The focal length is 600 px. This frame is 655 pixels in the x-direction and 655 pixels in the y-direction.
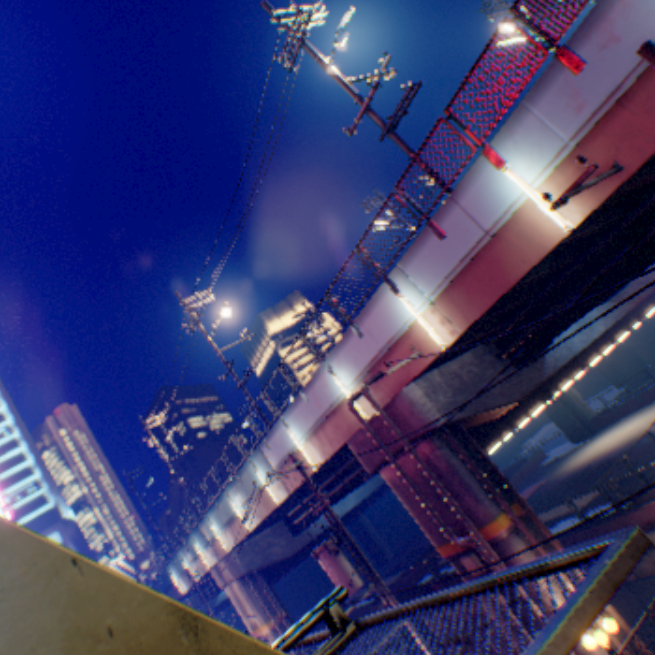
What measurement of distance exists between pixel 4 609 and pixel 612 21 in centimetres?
1261

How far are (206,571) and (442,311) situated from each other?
32483 millimetres

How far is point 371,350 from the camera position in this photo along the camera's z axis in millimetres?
19245

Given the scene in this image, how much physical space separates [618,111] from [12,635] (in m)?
12.7

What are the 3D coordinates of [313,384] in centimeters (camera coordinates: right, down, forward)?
(-66, 200, 2245)

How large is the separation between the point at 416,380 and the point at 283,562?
932 inches

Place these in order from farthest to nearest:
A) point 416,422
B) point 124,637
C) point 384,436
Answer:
point 384,436 > point 416,422 > point 124,637

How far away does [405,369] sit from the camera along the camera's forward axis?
1854cm

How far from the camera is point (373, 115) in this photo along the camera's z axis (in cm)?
1607

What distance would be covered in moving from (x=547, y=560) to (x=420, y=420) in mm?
15494

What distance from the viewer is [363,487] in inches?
1601

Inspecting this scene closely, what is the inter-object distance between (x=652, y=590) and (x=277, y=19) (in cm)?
2569

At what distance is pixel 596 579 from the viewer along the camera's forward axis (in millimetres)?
2102

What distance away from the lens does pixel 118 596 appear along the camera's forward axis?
4.37ft

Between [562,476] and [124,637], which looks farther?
[562,476]

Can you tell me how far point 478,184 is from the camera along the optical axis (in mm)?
14055

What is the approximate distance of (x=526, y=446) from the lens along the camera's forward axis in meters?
74.7

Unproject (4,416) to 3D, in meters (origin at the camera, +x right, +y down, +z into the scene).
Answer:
(-40.54, 10.95, 71.41)

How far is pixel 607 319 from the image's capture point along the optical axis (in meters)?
23.0

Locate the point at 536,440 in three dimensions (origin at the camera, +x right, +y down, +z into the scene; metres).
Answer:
(23.22, 12.48, 73.58)

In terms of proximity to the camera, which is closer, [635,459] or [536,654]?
[536,654]

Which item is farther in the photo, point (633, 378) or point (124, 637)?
point (633, 378)

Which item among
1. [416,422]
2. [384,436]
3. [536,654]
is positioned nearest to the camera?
[536,654]
